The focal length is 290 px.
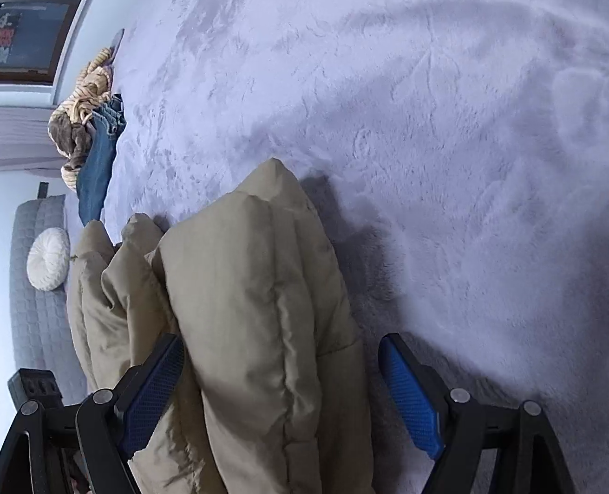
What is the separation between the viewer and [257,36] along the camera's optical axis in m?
0.196

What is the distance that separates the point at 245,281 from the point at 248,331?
0.056ft

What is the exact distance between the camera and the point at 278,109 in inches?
6.76

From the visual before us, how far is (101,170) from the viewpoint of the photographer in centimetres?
59.9

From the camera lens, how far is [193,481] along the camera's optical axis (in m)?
0.097

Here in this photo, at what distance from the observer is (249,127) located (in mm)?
197

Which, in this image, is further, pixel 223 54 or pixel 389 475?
pixel 223 54

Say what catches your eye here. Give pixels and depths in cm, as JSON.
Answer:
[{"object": "lilac bed", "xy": [426, 108], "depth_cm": 10.6}]

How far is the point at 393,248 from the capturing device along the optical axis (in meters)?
0.121

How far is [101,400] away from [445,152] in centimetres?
15.1

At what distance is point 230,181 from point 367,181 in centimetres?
12.7

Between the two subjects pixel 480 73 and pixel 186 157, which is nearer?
pixel 480 73

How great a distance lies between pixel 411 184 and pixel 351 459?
12.3cm

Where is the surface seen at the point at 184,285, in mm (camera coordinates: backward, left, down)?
(-113, 51, 16)

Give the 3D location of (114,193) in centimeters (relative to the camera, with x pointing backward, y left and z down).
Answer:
(-54.4, 43.1, -13.0)

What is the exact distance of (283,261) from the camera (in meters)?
0.101

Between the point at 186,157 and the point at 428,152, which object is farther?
the point at 186,157

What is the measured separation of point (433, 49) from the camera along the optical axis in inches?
3.90
